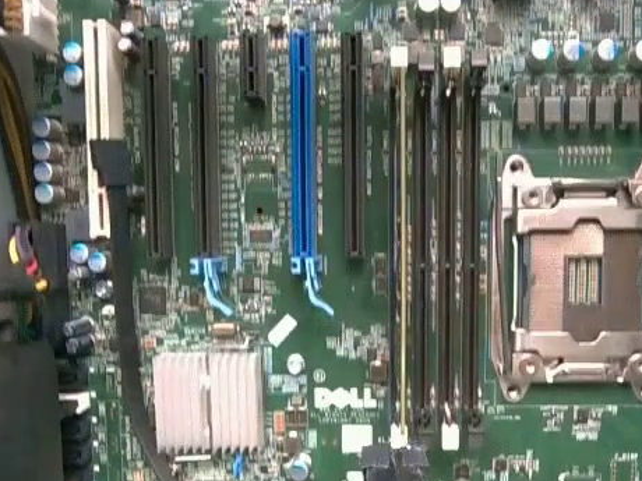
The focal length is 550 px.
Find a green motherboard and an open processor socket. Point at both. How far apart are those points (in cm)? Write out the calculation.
Green motherboard: at (371, 345), depth ~ 23.5 cm
Open processor socket: at (586, 275), depth ~ 22.7 cm
Difference across the image ~ 9.4 cm
Depth difference = 23.5 - 22.7 = 0.8 cm
Straight-line distance = sqrt(difference across the image**2 + depth difference**2) = sqrt(9.4**2 + 0.8**2) = 9.4 cm
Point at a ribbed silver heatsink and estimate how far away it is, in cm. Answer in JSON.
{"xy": [207, 399], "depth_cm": 23.0}
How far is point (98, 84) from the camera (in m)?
0.22
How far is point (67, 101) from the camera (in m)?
0.23
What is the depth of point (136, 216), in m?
0.23
